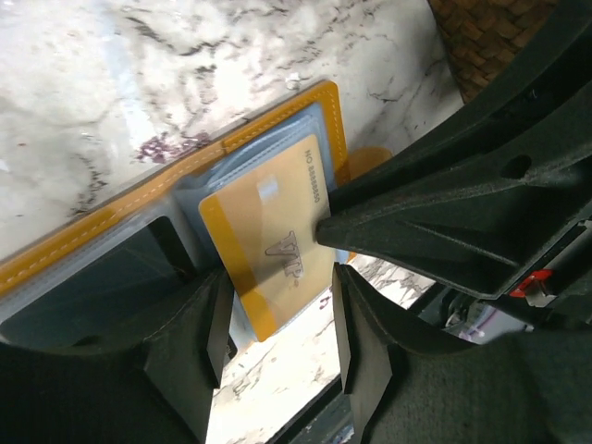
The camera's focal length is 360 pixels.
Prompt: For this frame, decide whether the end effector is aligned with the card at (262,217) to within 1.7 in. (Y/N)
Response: Y.

